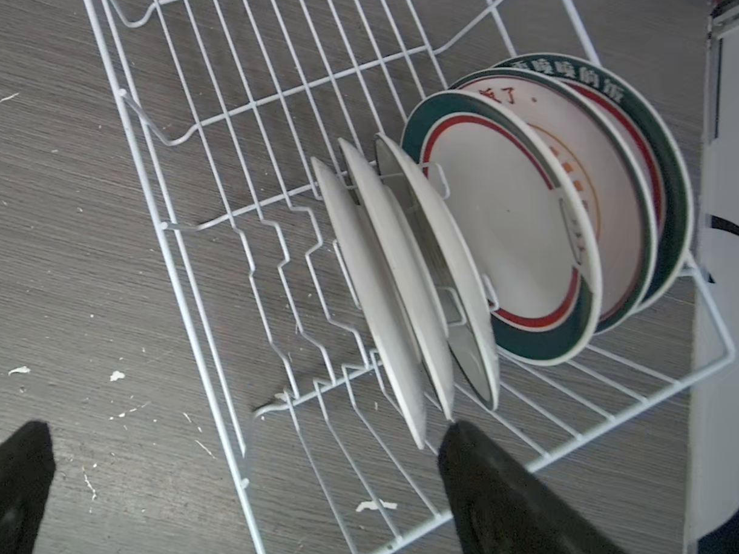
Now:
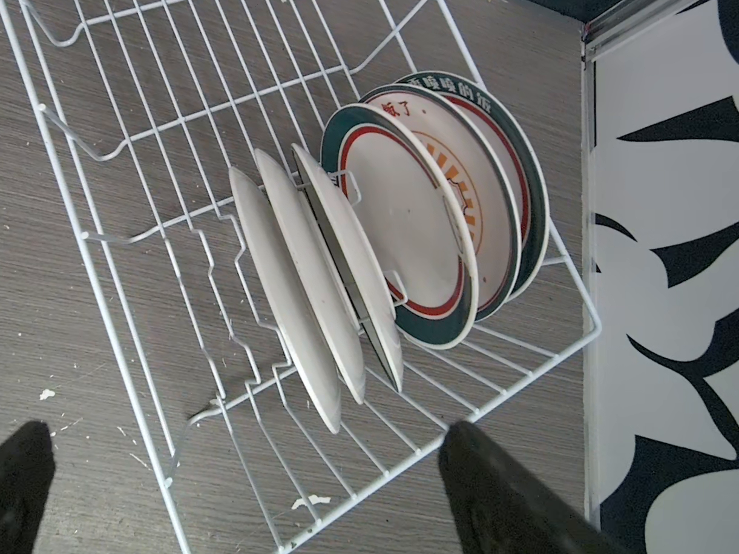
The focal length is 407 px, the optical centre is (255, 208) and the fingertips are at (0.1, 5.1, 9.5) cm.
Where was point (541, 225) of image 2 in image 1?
[681, 231]
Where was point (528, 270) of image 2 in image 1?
[659, 288]
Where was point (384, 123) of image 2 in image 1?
[487, 112]
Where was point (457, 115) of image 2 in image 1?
[580, 104]
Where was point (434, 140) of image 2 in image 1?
[543, 132]
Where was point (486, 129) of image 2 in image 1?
[614, 120]
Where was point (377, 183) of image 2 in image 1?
[468, 178]
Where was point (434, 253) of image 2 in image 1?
[537, 257]
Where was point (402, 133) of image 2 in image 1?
[512, 123]
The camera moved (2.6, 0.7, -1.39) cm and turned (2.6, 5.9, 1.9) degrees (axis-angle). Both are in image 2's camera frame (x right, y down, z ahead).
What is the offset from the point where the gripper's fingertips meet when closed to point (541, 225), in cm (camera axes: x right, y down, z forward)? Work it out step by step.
In image 1: (681, 231)
Lens distortion: small
With the camera's turn undone = (681, 231) rotated by (-2.6, -5.9, -1.9) degrees = (603, 234)
Shift in x = 603 - 541 = 62 px
Pixels from centre = 603 - 255 = 348 px
Depth = (focal length · move right - pixels from centre · move ahead) / shift = (407 · 2.6 - 348 · (-1.39)) / 62 = (1058.2 - (-483.72)) / 62 = 1541.92 / 62 = 24.9 cm
Right of the camera = (x - centre x) · depth / focal length = (541 - 255) · 24.9 / 407 = 17.5 cm
Down from the camera = (y - centre y) · depth / focal length = (225 - 208) · 24.9 / 407 = 1.0 cm
From the fingertips = (right, down, depth) - fingertips = (17.5, 1.0, 24.9) - (0.1, 5.1, 9.5) = (17.4, -4.1, 15.4) cm
Between the fingers? no
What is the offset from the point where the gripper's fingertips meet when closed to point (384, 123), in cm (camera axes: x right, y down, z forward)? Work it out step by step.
In image 1: (487, 112)
Lens distortion: small
With the camera's turn undone = (487, 112) rotated by (-2.6, -5.9, -1.9) degrees = (430, 129)
Shift in x = 430 - 384 = 46 px
Pixels from centre = 430 - 255 = 175 px
Depth = (focal length · move right - pixels from centre · move ahead) / shift = (407 · 2.6 - 175 · (-1.39)) / 46 = (1058.2 - (-243.25)) / 46 = 1301.45 / 46 = 28.3 cm
Right of the camera ≈ 9.0 cm
Down from the camera ≈ -5.5 cm
From the fingertips = (right, down, depth) - fingertips = (9.0, -5.5, 28.3) - (0.1, 5.1, 9.5) = (8.9, -10.6, 18.8) cm
Between the fingers? no
